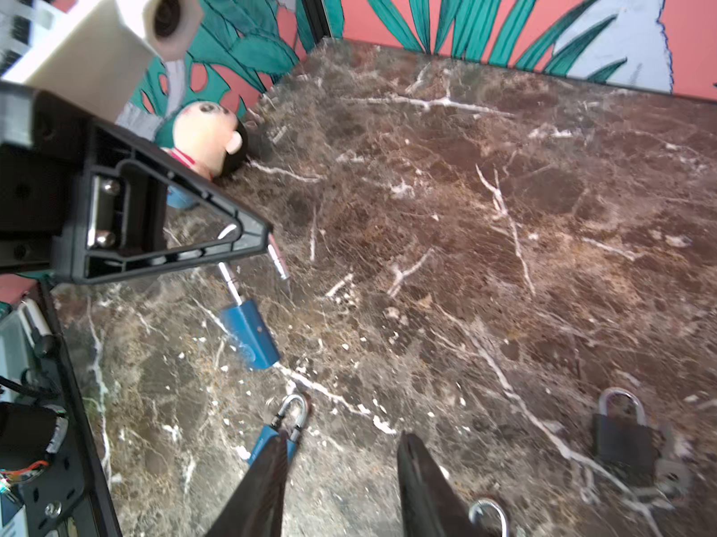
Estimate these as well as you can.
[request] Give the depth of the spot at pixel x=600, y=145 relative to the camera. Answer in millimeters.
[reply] 355 millimeters
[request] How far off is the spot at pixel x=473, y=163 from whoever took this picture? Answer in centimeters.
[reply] 38.8 centimeters
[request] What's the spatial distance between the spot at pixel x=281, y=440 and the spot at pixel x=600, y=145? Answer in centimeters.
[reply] 43.1 centimeters
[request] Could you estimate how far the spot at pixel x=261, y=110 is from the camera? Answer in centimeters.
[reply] 58.5 centimeters
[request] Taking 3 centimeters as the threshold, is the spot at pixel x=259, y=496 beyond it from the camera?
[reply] yes
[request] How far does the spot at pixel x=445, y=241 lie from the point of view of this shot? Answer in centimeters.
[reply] 34.4 centimeters
